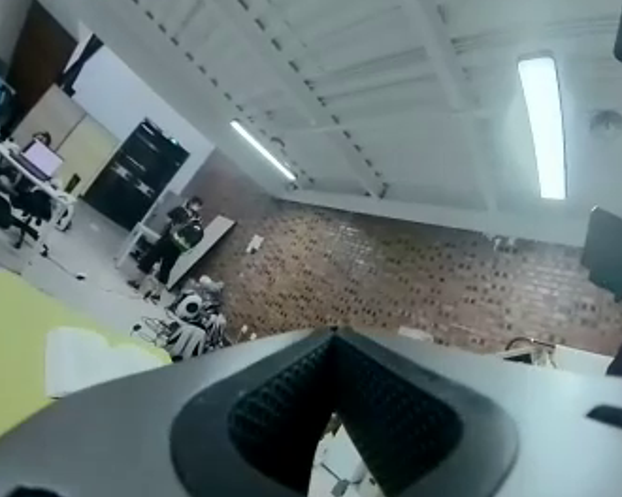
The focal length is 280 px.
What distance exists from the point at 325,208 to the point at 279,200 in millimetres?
1187

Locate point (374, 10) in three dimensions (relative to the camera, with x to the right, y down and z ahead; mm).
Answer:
(415, -1578, 1461)

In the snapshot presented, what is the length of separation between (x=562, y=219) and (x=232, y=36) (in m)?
3.719

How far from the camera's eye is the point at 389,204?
138.44 inches

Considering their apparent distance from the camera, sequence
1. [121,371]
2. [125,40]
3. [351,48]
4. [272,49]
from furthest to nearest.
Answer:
[125,40]
[272,49]
[351,48]
[121,371]

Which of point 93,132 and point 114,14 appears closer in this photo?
point 114,14

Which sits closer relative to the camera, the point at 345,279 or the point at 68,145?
the point at 345,279

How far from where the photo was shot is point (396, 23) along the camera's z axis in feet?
4.846

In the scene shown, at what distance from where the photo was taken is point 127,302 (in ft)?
10.511

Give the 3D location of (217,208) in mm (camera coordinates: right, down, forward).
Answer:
(-2223, -915, 6621)

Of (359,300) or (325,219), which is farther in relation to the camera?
(325,219)

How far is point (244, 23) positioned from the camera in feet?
6.531

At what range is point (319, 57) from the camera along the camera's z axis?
83.55 inches

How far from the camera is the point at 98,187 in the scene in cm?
748.9

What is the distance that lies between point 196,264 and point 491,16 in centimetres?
596.7

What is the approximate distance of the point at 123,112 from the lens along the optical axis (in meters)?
6.805

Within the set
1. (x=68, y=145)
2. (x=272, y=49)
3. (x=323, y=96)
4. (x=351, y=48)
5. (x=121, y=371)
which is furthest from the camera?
(x=68, y=145)

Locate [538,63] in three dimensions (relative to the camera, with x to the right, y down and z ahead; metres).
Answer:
(1.061, -0.813, 0.909)

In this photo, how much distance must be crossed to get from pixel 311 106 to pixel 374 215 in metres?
1.612

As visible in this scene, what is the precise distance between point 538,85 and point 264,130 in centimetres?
361.5

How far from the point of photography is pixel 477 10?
1126 mm

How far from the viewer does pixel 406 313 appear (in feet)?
9.065

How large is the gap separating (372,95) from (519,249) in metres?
1.965
